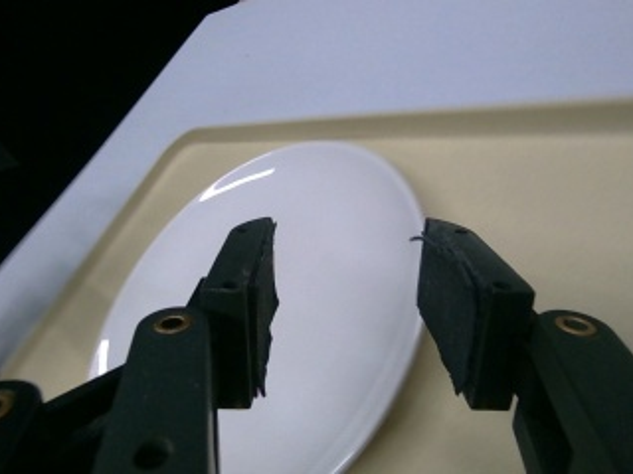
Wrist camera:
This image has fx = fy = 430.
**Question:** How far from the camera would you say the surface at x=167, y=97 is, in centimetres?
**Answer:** 50.0 centimetres

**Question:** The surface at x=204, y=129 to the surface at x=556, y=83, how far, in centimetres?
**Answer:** 26.3 centimetres

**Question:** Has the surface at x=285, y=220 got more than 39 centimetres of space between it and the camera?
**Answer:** nope

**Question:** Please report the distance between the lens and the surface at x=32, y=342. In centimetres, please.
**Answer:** 32.2 centimetres

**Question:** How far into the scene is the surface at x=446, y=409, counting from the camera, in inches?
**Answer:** 5.7 inches

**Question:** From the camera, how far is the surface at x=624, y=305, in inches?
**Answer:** 5.2 inches

